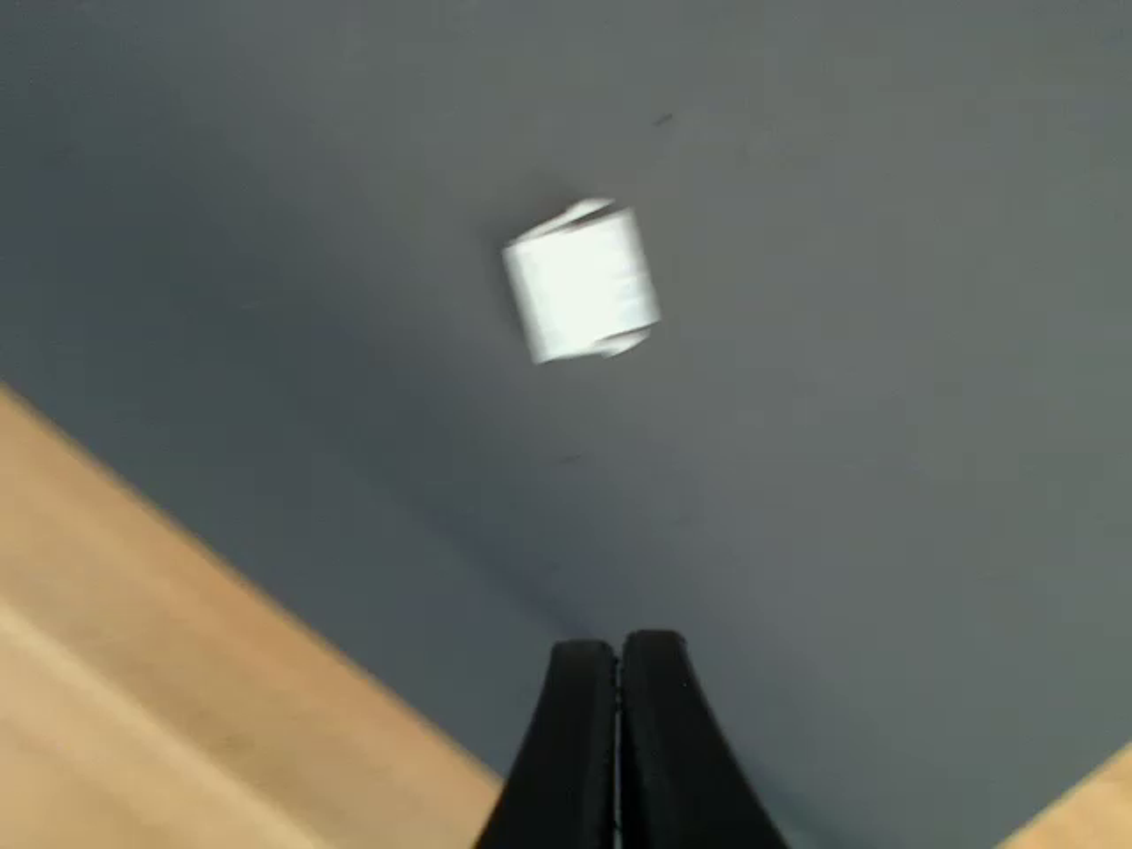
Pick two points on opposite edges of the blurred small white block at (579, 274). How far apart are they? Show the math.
Physical size ≈ 3.0 cm
Edges: (562, 215), (603, 354)
Size in the image = √((603 - 562)² + (354 - 215)²) = 145 px
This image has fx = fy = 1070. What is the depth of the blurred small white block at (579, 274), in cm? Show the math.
Depth = focal length × physical size / size in the image = 1070 × 3.0 / 145 = 22.1 cm
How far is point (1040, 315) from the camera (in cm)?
23.0
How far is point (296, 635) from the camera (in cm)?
25.2
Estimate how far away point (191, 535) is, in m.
0.245
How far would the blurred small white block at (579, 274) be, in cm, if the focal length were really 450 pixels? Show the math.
Depth = focal length × physical size / size in the image = 450 × 3.0 / 145 = 9.3 cm
